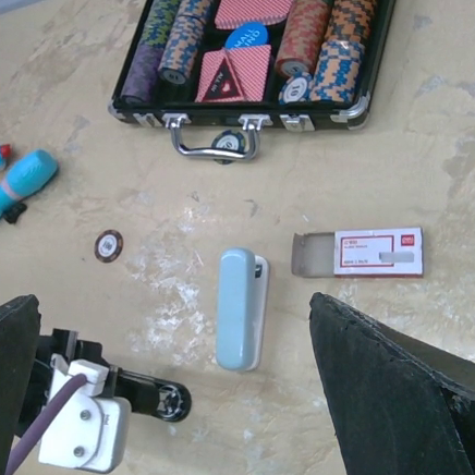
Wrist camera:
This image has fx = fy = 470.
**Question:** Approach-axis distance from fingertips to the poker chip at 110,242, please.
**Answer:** 303 mm

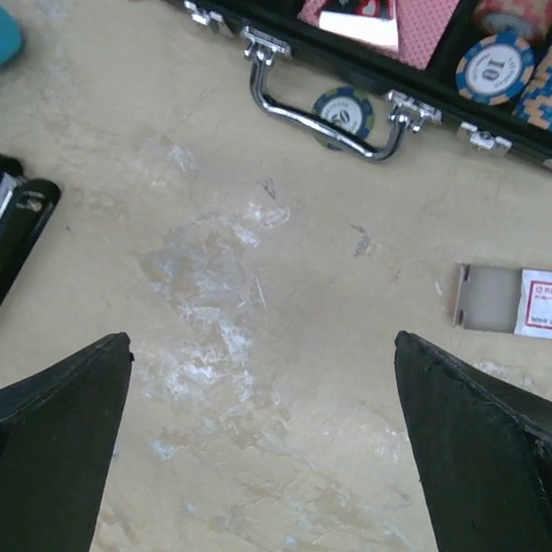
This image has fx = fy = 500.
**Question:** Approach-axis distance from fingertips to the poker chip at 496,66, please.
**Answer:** 190 mm

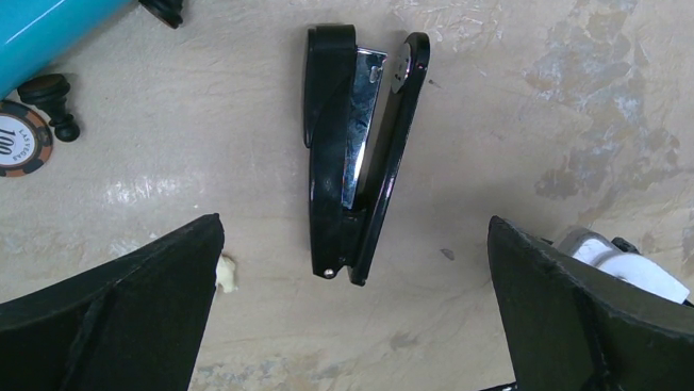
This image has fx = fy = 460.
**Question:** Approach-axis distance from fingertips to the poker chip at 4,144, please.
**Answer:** 73 mm

